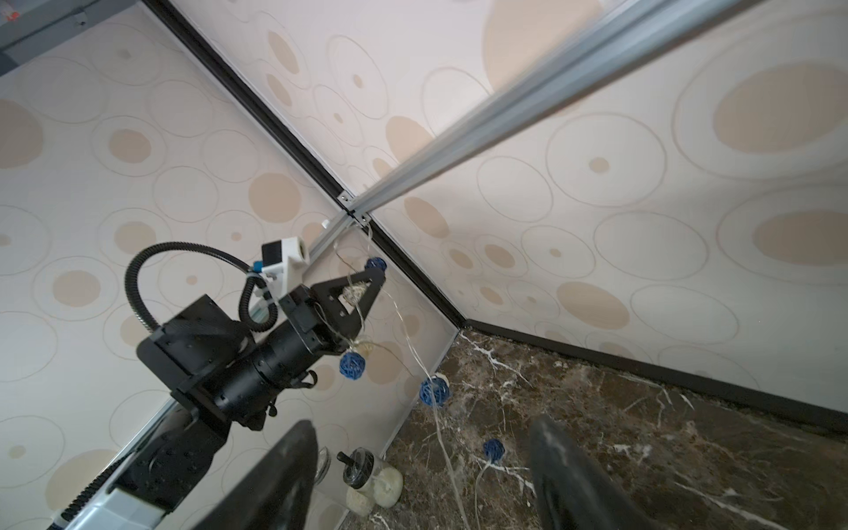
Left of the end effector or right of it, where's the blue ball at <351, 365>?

Pretty sure it's left.

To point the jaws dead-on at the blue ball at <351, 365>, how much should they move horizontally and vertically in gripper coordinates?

Shift 8.3 centimeters left and 16.2 centimeters down.

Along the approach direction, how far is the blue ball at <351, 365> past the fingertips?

Close to 19.3 centimeters.

